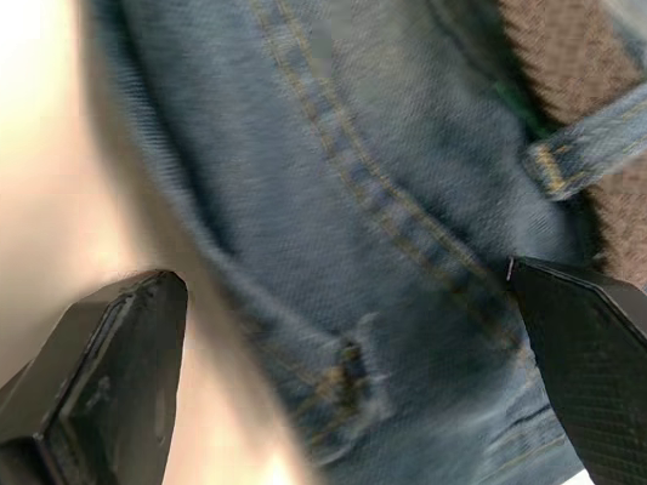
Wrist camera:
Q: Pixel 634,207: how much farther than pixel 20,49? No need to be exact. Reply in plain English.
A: It's 2 cm deeper.
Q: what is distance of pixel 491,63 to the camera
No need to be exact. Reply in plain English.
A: Around 10 cm.
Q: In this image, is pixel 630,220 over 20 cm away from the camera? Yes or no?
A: No.
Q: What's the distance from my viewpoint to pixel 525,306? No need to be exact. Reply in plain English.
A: Around 10 cm.
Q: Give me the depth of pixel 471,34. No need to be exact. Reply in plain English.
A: It's 10 cm away.
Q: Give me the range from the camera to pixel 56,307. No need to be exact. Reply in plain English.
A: It's 8 cm away.
